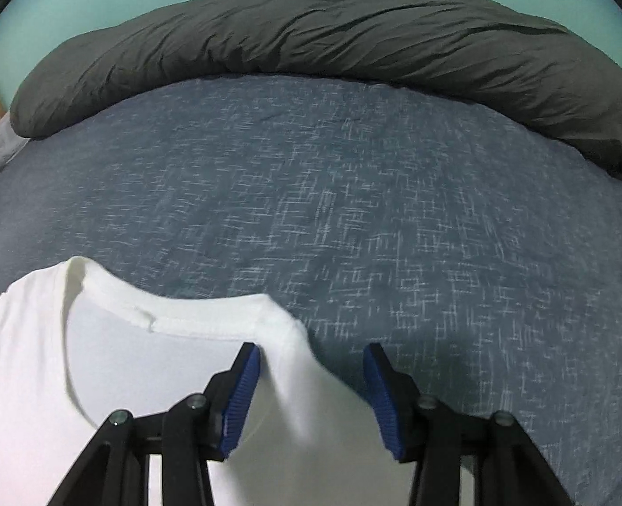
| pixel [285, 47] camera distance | 31.7 cm. |
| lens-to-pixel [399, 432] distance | 6.4 cm. |
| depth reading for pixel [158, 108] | 33.5 cm. |
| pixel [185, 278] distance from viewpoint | 16.6 cm. |
